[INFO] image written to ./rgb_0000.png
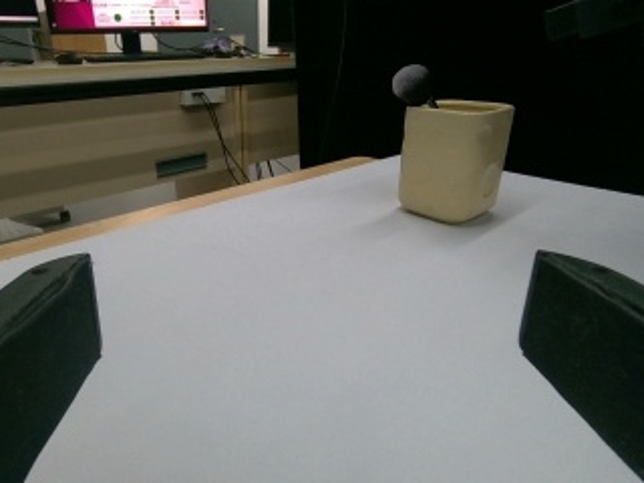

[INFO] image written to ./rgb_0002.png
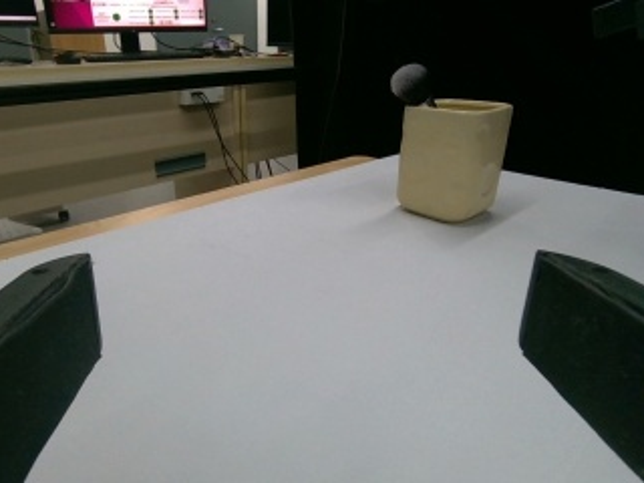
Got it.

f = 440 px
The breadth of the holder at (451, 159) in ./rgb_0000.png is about 0.097 m.
